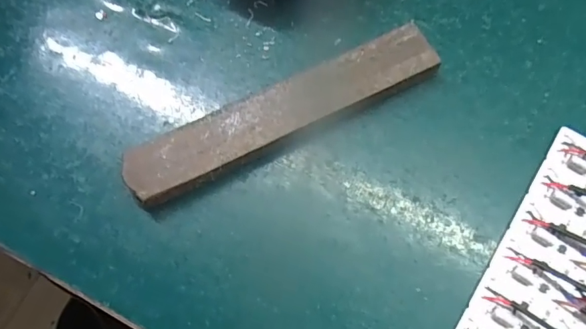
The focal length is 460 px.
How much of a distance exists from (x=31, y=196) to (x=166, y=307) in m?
0.109

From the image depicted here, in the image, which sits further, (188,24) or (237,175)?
(188,24)

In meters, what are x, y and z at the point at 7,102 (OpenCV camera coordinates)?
(-0.185, -0.040, 0.299)

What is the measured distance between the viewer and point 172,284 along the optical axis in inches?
10.05

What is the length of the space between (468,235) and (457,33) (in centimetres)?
13.9

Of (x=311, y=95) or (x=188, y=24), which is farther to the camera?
(x=188, y=24)

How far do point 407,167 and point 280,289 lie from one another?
0.104 metres

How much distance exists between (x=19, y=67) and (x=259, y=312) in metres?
0.228

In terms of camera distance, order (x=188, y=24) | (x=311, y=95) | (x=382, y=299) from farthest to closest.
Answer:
(x=188, y=24), (x=311, y=95), (x=382, y=299)

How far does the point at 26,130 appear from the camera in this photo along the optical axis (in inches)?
11.38

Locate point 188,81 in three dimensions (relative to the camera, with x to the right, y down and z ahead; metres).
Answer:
(-0.069, -0.054, 0.303)

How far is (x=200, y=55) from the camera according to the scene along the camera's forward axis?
310 millimetres

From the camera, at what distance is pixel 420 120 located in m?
0.289

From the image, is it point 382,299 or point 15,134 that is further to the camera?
point 15,134

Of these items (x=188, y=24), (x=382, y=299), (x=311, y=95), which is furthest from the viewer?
(x=188, y=24)

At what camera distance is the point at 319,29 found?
0.315 meters

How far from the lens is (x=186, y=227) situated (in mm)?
269

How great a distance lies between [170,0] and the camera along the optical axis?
32.9 centimetres

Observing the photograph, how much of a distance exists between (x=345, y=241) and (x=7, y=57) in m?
0.256

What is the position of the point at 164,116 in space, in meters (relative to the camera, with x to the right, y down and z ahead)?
(-0.082, -0.031, 0.295)

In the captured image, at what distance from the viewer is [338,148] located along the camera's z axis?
0.284 meters

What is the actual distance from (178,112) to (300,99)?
0.079 metres

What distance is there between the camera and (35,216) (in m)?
0.269
